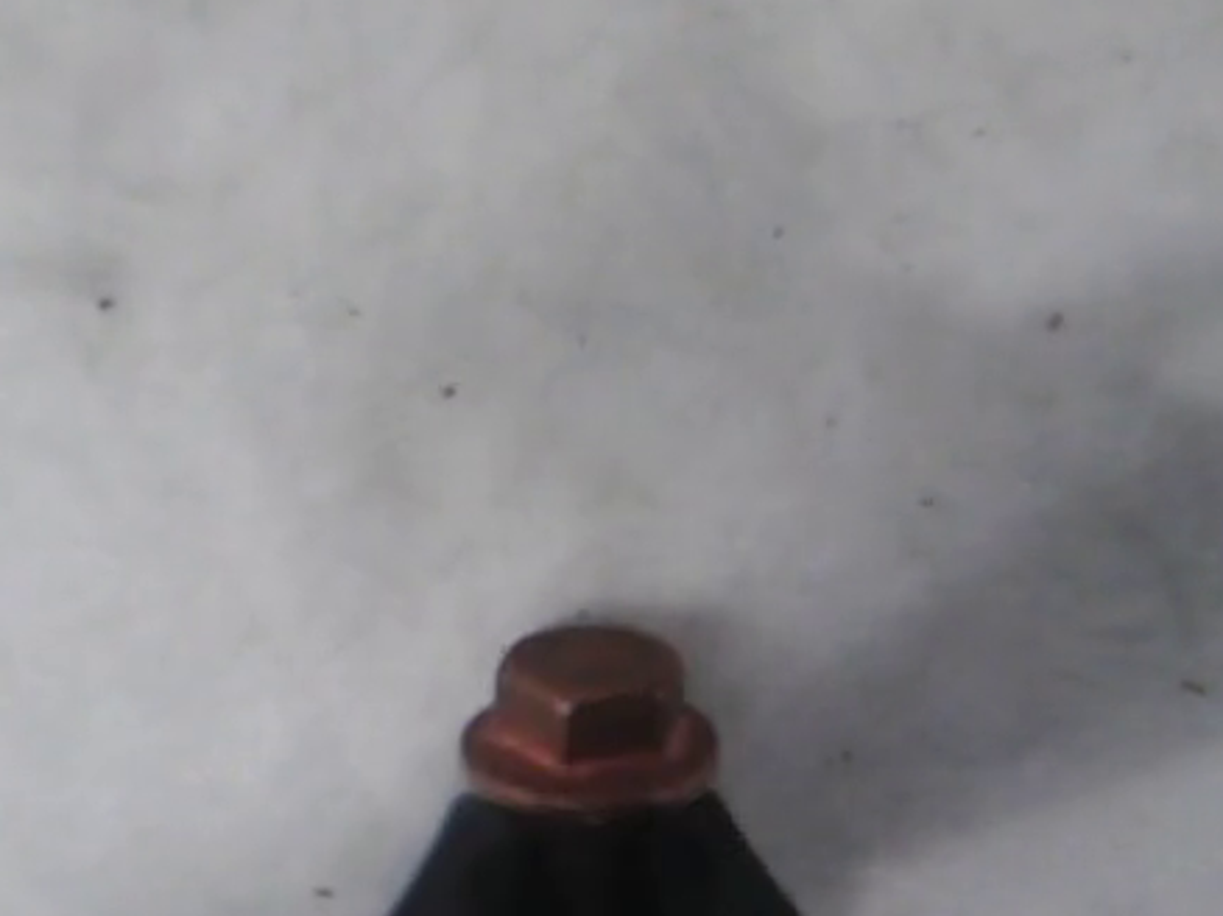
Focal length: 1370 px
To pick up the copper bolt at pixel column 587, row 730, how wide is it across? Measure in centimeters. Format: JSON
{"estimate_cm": 2.0}
